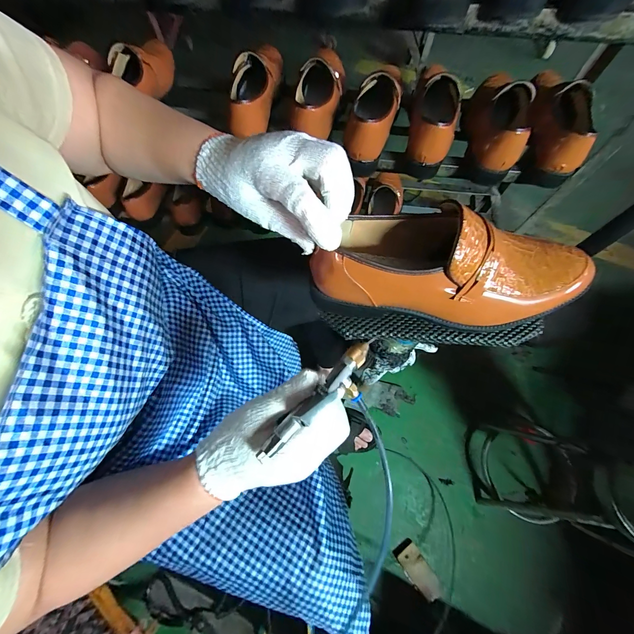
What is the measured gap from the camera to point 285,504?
0.416 meters

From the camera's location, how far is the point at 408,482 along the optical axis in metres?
0.846

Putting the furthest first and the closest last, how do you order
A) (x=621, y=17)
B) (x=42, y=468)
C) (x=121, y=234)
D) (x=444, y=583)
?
(x=444, y=583) > (x=621, y=17) > (x=121, y=234) > (x=42, y=468)

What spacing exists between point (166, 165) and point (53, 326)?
18.7 cm

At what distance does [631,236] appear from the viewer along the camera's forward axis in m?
1.179

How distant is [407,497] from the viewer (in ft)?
2.733

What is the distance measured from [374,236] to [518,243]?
136 millimetres

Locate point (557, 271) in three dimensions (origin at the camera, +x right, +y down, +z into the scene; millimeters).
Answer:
(224, -42, 270)

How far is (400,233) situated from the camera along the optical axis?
289 millimetres

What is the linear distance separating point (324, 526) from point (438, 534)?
1.941 ft

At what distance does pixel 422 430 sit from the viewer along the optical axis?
0.886 metres

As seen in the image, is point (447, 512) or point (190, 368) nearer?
point (190, 368)

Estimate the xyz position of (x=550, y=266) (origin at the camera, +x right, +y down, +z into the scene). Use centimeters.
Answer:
(21.8, -4.7, 27.1)

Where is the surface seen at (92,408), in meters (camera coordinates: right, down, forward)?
(-0.169, 0.069, 0.219)

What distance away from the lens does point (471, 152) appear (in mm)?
530

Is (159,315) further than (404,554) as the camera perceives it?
No

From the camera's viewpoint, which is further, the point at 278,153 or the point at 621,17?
the point at 621,17

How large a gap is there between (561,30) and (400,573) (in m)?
1.118

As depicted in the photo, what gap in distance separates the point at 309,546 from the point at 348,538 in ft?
0.260

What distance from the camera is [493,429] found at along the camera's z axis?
82.6 centimetres

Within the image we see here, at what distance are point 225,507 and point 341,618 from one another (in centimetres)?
21.0

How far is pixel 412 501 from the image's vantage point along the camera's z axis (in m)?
0.826

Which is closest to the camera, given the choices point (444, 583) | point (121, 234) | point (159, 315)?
point (121, 234)
